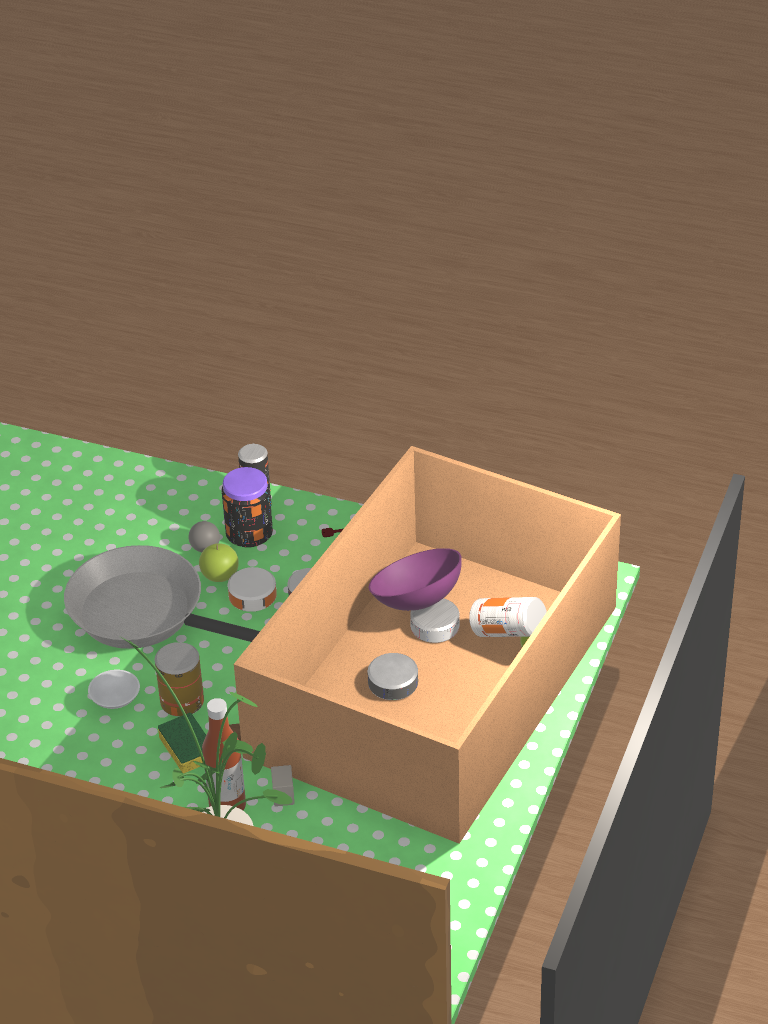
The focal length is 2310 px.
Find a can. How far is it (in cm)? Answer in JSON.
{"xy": [252, 589], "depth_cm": 405.8}
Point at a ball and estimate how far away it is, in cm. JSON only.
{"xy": [203, 535], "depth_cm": 414.5}
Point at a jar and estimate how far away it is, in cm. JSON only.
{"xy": [247, 507], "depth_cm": 411.9}
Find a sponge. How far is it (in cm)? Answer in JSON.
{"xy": [182, 741], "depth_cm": 379.9}
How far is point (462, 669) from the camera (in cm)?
394.2
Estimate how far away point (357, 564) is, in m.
3.970
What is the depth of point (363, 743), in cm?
362.2
